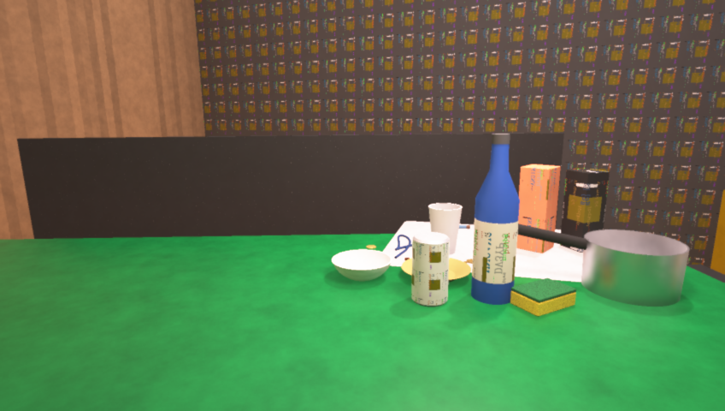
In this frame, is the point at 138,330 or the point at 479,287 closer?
the point at 138,330

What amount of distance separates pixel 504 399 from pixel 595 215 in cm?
69.1

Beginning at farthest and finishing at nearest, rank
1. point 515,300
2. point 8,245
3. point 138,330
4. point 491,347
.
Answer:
point 8,245, point 515,300, point 138,330, point 491,347

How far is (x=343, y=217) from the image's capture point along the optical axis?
1593mm

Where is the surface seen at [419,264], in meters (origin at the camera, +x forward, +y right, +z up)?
(0.761, 0.100, -0.103)

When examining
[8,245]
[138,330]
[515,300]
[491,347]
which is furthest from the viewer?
[8,245]

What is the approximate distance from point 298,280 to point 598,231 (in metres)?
0.630

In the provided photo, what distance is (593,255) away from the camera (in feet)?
2.674

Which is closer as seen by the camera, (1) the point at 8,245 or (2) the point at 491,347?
(2) the point at 491,347

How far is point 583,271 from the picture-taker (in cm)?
85.7

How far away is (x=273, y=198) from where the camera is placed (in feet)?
5.158

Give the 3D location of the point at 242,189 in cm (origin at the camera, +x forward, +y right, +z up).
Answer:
(156.3, -43.3, 5.7)

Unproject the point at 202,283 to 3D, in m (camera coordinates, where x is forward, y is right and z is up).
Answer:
(0.888, -0.328, -0.160)

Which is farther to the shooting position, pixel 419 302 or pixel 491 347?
pixel 419 302

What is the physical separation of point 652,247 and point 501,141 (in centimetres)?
42.0

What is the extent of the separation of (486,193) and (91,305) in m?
0.740

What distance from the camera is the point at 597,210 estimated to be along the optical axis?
1.049 metres

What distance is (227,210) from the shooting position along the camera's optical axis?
1578mm

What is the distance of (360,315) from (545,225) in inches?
21.81

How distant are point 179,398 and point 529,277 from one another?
68.8 cm

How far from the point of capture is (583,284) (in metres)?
0.857

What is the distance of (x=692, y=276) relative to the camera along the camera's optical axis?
90.4cm

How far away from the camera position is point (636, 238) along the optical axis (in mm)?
893
